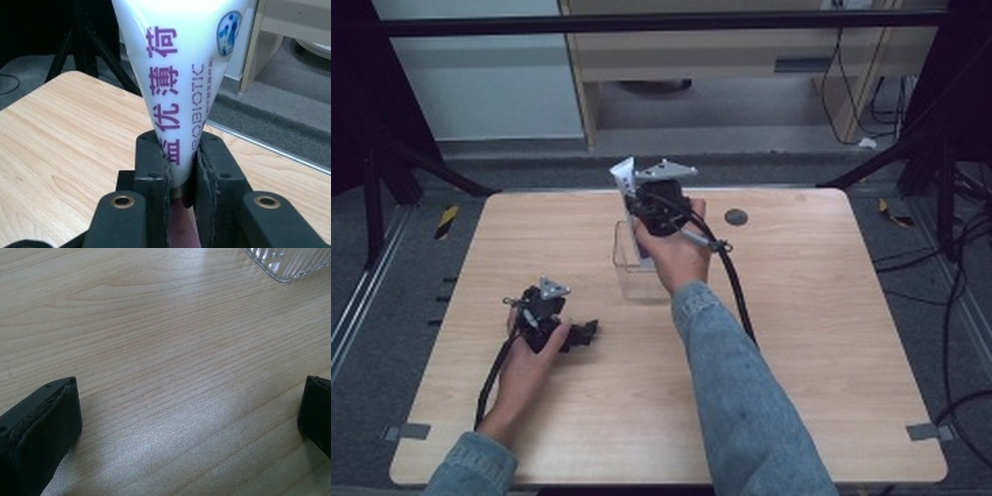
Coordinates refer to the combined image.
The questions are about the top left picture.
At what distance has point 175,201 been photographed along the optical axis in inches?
3.68

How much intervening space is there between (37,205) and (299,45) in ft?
6.085

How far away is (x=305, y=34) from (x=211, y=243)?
1282 millimetres

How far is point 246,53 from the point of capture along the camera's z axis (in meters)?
1.352

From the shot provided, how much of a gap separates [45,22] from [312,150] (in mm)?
1484

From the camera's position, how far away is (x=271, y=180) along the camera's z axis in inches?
13.42

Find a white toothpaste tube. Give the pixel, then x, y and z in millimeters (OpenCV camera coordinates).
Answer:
[179, 55], at (3, -16, 71)

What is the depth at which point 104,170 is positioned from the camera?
13.66 inches

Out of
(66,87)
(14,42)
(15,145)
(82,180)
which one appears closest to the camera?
(82,180)

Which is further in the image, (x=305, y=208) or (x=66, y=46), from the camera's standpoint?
(x=66, y=46)

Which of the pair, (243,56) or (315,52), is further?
(315,52)

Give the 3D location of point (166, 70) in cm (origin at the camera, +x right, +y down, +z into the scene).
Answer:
(0.0, -1.3, 7.3)

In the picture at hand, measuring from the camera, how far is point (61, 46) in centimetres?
139.9

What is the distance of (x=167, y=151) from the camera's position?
87mm

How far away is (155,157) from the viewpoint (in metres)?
0.085

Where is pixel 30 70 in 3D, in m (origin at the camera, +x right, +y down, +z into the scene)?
(-0.782, -0.312, 1.688)

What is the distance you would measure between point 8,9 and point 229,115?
1.182m

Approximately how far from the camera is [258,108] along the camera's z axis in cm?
138.5
